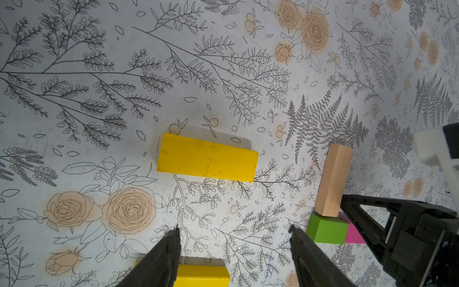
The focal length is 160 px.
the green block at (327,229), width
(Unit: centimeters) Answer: 3.2cm.
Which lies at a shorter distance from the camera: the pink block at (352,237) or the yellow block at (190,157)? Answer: The yellow block.
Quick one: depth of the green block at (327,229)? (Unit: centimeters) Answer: 20.9cm.
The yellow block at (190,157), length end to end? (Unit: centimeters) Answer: 8.8cm.
